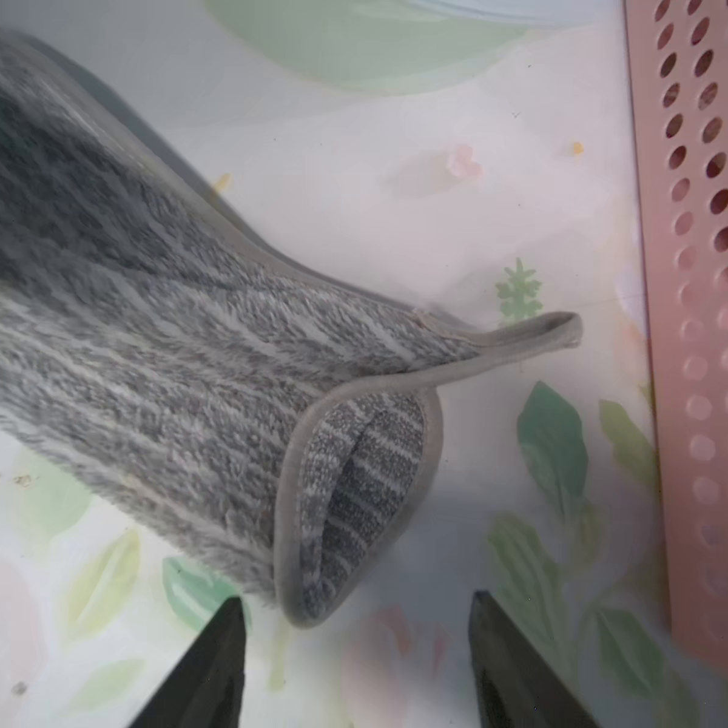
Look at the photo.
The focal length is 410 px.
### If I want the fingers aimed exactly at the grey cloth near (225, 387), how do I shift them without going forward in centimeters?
4.5 to the left; 1.7 up

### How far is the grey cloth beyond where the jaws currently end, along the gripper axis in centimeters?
7.0

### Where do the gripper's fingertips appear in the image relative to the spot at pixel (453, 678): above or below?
above

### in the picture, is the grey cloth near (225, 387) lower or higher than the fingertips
higher

